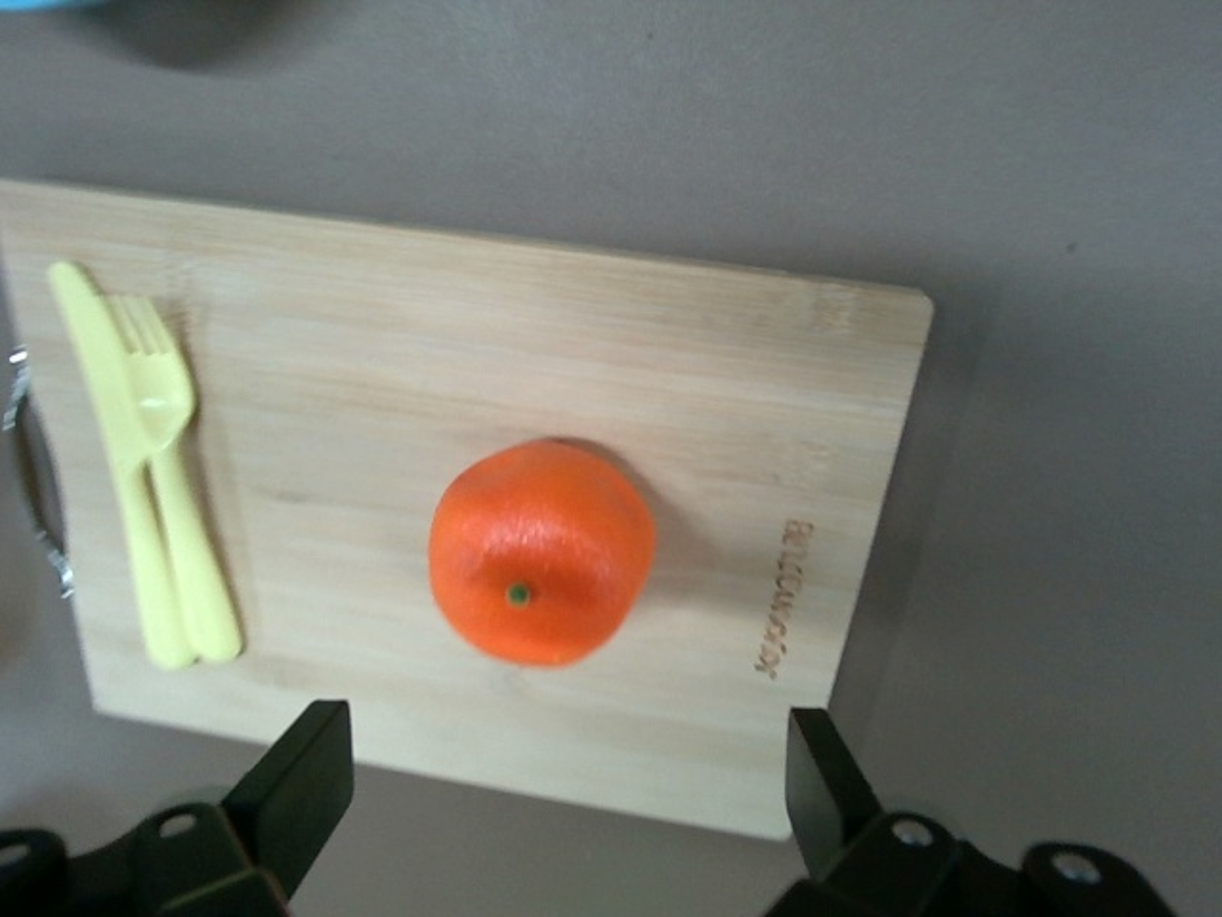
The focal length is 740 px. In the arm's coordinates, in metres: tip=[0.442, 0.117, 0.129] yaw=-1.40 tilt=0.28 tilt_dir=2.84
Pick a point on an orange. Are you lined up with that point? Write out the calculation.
Orange: pixel (543, 554)
Spot straight below the gripper: (613, 587)
Offset right in the picture ≈ -0.021 m
Offset up in the picture ≈ 0.013 m
Picture right, in the arm's axes = (cos(yaw), sin(yaw)) = (cos(-1.40), sin(-1.40)) = (0.170, -0.985)
Picture up, in the arm's axes = (-sin(yaw), cos(yaw)) = (0.985, 0.170)
Move = offset right · picture right + offset up · picture up = -0.021 · (0.170, -0.985) + 0.013 · (0.985, 0.170) = (0.009, 0.023) m
Goal = tip + move = (0.442, 0.117) + (0.009, 0.023) = (0.451, 0.140) m
Length of the move = √(0.009² + 0.023²) = 0.025 m
Lined up (within 0.02 m)? 0.025 ≥ 0.02, so no
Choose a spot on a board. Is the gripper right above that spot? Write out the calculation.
Board: pixel (478, 327)
Spot straight below the gripper: (613, 587)
Offset right in the picture ≈ -0.052 m
Offset up in the picture ≈ 0.075 m
Picture right, in the arm's axes = (cos(yaw), sin(yaw)) = (cos(-1.40), sin(-1.40)) = (0.170, -0.985)
Picture up, in the arm's axes = (-sin(yaw), cos(yaw)) = (0.985, 0.170)
Move = offset right · picture right + offset up · picture up = -0.052 · (0.170, -0.985) + 0.075 · (0.985, 0.170) = (0.065, 0.064) m
Goal = tip + move = (0.442, 0.117) + (0.065, 0.064) = (0.507, 0.181) m
Length of the move = √(0.065² + 0.064²) = 0.091 m
Lined up (within 0.02 m)? 0.091 ≥ 0.02, so no
